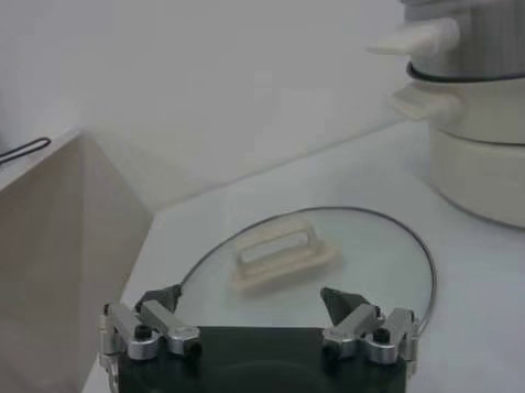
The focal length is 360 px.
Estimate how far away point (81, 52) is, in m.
0.587
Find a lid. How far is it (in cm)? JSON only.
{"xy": [310, 263], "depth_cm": 35.2}
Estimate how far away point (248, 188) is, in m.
0.632
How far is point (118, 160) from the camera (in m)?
0.666
